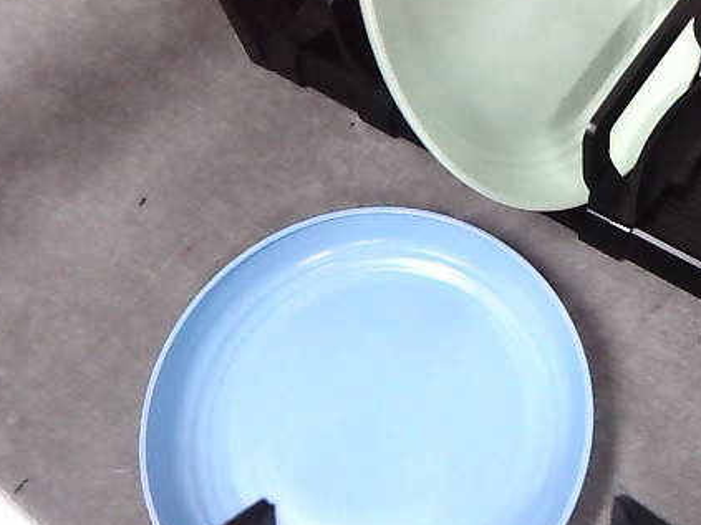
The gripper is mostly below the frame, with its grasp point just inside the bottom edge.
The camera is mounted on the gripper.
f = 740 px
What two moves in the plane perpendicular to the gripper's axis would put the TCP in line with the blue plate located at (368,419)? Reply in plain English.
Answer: In the end effector's frame, pointing the fingers straight at the blue plate located at (368,419) calls for a shift of 3.3 cm to the left and 8.4 cm down.
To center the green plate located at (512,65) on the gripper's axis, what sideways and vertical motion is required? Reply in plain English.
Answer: In the wrist camera view, aligning the jaws with the green plate located at (512,65) takes a move of 3.3 cm to the right and 6.7 cm up.
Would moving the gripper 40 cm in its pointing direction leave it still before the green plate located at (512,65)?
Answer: no
